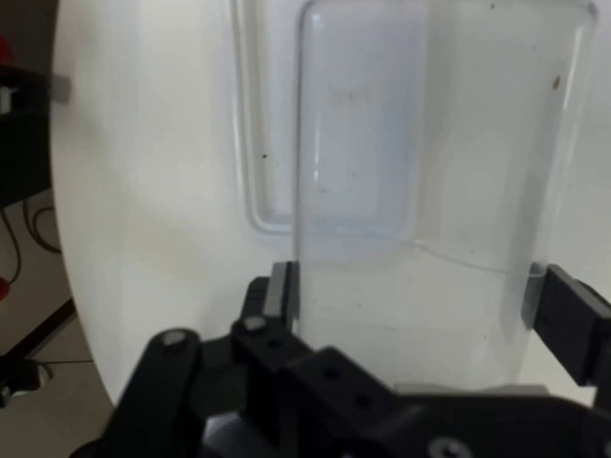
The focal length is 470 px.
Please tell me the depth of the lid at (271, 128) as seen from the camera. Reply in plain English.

Looks like 27.4 centimetres.

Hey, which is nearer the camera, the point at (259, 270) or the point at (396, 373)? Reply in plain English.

It looks like the point at (396, 373) is nearer.

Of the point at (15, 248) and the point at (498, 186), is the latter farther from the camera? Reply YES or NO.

NO

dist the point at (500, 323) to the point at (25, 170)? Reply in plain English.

Roughly 44.2 centimetres in a straight line.

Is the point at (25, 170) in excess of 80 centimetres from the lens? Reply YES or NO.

NO

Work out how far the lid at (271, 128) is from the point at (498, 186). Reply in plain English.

Roughly 13.6 centimetres in a straight line.

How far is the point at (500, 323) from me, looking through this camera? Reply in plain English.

Roughly 21.8 centimetres.

